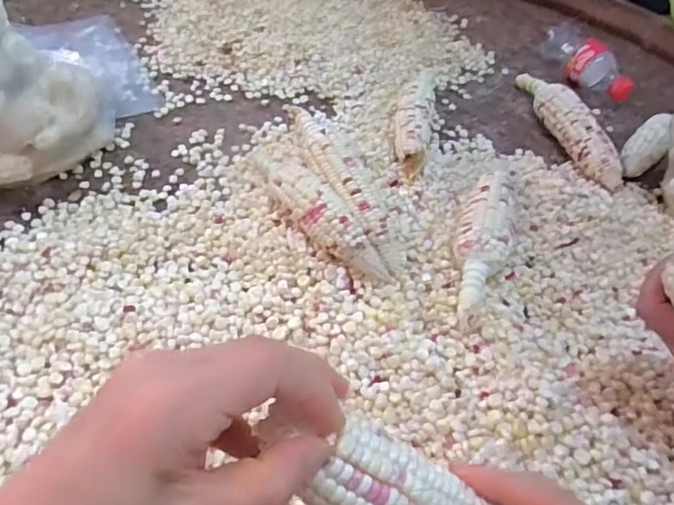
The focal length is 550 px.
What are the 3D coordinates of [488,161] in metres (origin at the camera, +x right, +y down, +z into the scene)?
(0.180, -0.108, 0.652)

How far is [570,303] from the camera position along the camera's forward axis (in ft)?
1.657

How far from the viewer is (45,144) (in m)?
0.515

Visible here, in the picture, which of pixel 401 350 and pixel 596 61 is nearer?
pixel 401 350

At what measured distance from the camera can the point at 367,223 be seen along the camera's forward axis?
49.9 centimetres

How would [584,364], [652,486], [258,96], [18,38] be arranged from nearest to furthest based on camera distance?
[652,486]
[584,364]
[18,38]
[258,96]

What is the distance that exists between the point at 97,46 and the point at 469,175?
52.7 centimetres

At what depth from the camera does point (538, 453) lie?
1.310 ft

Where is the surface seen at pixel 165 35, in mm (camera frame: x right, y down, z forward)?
(-239, -302, 764)

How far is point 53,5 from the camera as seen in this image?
0.797m

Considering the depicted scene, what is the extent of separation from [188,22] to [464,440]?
0.682 meters

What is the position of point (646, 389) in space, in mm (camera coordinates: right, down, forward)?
(251, 111, 445)

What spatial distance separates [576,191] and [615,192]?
0.057 m

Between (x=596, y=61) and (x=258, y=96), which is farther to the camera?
(x=596, y=61)

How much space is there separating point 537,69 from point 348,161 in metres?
0.470

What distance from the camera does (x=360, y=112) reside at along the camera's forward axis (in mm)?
676

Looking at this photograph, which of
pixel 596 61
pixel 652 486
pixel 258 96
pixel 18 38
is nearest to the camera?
pixel 652 486

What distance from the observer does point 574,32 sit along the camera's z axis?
2.869 feet

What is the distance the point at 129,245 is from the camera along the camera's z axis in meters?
0.510

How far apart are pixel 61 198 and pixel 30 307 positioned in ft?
0.496

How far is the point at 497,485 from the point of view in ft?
0.737

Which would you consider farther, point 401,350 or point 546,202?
point 546,202

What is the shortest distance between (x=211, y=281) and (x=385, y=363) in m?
0.174
